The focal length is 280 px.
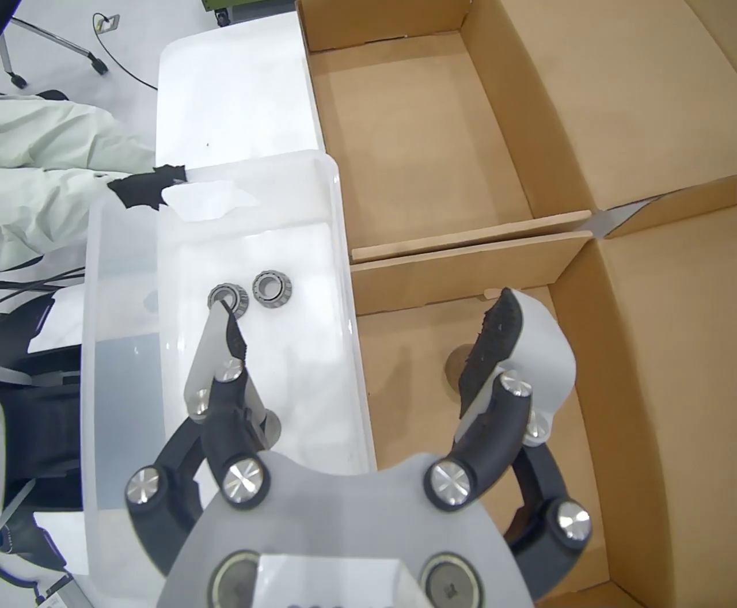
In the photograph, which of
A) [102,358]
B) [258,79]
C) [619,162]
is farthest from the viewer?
[258,79]

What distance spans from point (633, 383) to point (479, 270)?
5.67 inches

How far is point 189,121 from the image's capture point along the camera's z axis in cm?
33.7

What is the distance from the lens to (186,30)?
1184 millimetres

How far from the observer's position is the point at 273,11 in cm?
118.7

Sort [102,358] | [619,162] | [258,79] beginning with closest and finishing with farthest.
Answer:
[102,358] → [619,162] → [258,79]

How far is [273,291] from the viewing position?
283 mm

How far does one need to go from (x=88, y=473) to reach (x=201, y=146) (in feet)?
1.113

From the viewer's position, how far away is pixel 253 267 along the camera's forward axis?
0.963 ft

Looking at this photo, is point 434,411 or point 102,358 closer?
point 102,358

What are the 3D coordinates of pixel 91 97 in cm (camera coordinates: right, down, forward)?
(-118.1, -88.1, 112.0)

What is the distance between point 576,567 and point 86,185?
869 mm

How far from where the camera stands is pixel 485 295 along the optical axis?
0.259 meters

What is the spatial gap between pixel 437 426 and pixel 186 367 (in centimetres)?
25.4

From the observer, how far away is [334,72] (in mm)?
331

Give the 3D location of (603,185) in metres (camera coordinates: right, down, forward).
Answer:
(0.207, -0.091, 0.216)

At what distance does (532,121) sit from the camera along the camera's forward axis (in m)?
0.258

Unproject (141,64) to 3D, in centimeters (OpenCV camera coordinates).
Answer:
(-97.2, -104.2, 115.0)

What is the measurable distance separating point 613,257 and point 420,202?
0.177 metres

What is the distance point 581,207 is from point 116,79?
1.804 metres

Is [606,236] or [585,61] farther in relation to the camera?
[585,61]

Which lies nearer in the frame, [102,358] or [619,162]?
[102,358]

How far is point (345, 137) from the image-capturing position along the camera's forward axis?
313 mm
